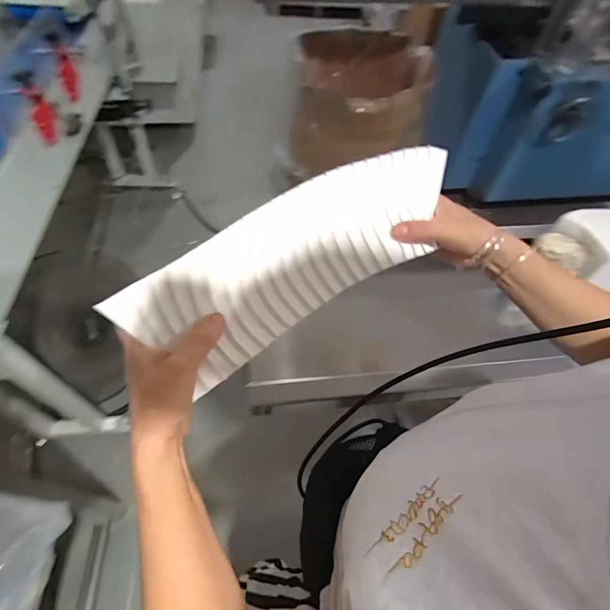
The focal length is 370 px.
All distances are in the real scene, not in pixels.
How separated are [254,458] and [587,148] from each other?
6.344 feet

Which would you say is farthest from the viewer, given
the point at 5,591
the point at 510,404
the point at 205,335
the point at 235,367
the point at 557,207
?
the point at 557,207

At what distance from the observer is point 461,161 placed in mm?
1861

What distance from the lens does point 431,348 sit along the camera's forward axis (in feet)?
2.121

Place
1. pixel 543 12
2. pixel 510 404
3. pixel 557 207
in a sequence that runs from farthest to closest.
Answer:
pixel 557 207 > pixel 543 12 > pixel 510 404

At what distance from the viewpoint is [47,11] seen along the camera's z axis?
3.574 ft

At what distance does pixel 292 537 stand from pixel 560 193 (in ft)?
6.486

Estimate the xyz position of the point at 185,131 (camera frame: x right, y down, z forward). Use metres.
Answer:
(-0.814, -1.183, 2.536)

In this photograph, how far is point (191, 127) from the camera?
8.468 feet

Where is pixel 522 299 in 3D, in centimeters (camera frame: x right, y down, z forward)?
(24.3, -0.6, 41.6)

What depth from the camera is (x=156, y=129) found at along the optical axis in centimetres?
229.2

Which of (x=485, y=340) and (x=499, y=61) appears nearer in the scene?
(x=485, y=340)

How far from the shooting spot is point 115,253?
180.7cm

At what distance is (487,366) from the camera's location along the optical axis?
545 millimetres

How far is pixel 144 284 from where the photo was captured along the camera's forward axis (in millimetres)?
319

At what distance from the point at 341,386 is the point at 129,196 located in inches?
68.80

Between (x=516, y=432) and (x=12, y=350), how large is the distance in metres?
0.964

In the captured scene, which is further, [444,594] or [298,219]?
[298,219]

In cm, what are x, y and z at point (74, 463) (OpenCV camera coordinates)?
(-84.0, 57.5, 135.3)

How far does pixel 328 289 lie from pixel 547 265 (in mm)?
242

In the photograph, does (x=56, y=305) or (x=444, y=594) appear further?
(x=56, y=305)

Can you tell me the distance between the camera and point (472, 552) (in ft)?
0.550

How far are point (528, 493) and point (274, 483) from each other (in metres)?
1.426
